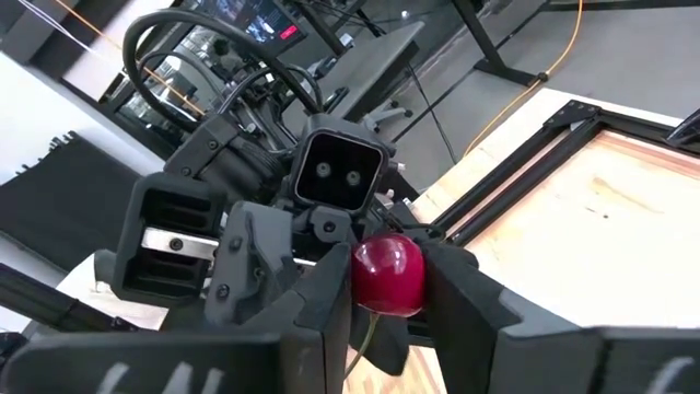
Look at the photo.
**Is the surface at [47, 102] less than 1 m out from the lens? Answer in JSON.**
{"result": false}

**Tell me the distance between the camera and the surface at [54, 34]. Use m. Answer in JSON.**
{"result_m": 2.74}

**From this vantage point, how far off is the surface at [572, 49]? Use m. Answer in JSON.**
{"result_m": 2.08}

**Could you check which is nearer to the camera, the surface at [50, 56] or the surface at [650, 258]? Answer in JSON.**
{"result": "surface at [650, 258]"}

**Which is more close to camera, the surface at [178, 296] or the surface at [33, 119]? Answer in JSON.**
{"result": "surface at [178, 296]"}

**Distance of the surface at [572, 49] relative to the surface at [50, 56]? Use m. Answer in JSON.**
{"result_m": 3.82}

